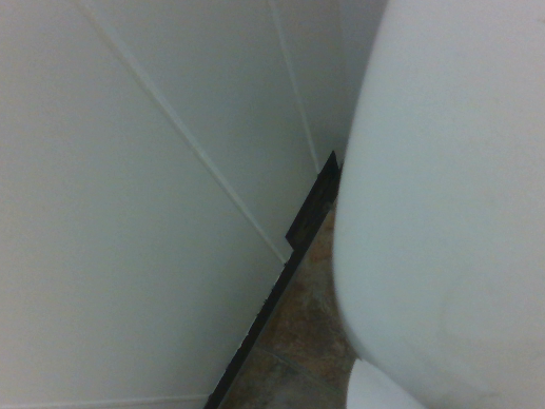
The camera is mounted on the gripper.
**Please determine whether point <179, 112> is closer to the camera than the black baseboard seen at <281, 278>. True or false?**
true

